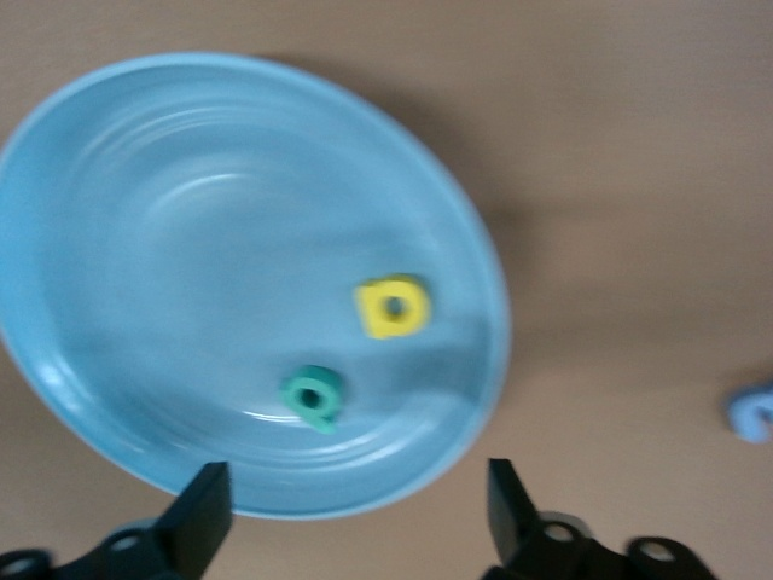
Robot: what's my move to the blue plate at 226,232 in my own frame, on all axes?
Roughly 2 inches to the left, 3 inches up and 1 inch forward.
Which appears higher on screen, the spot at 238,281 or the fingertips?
In the picture, the spot at 238,281 appears higher than the fingertips.
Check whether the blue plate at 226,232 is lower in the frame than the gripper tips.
No.
